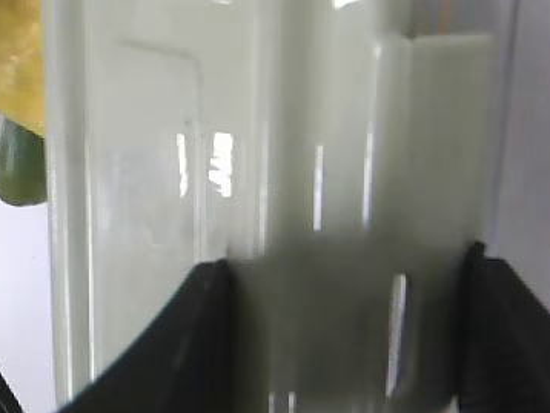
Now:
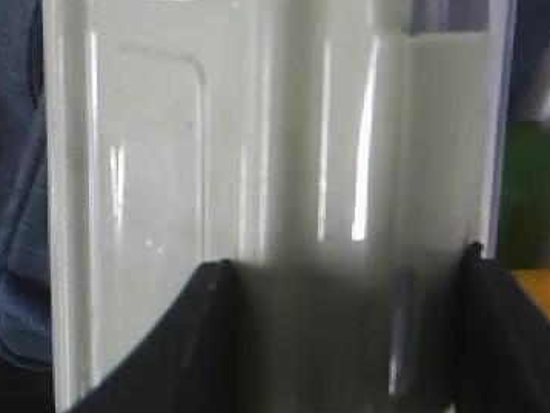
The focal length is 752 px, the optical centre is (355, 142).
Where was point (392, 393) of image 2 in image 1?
moved
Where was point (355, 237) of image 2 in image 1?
moved
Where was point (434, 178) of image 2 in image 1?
moved
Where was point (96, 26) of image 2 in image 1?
moved
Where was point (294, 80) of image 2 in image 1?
moved
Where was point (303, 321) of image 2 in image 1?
moved
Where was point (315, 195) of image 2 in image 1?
moved
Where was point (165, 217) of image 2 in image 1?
moved
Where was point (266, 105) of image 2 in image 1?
moved
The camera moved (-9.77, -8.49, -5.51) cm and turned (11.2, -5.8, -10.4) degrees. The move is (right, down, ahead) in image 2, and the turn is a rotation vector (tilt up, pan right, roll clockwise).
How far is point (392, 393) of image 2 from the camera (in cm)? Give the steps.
Same point in image 1: it moved, so can't triangulate
Depth by eye ≈ 10.2 cm
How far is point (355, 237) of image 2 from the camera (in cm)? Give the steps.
Same point in image 1: it moved, so can't triangulate
Depth by eye ≈ 9.8 cm
